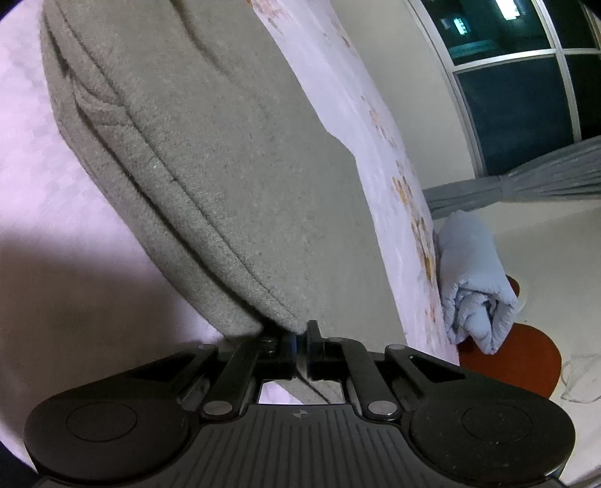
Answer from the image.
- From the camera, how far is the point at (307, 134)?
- approx. 9.0in
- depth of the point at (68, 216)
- approx. 2.7in
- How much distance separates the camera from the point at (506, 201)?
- approx. 60.9in
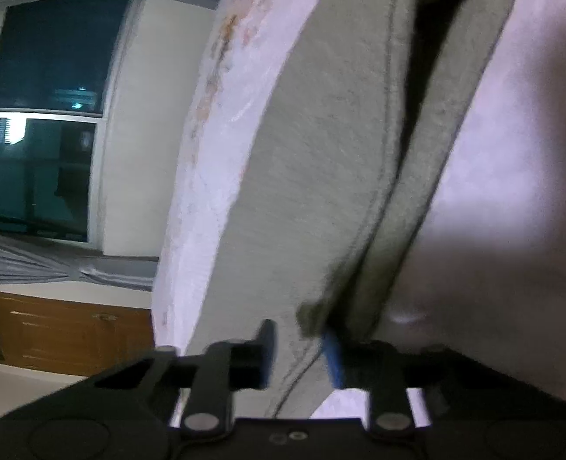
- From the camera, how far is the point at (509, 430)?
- approx. 1.6in
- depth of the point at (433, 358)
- approx. 3.0in
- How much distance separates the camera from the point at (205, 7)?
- approx. 54.7in
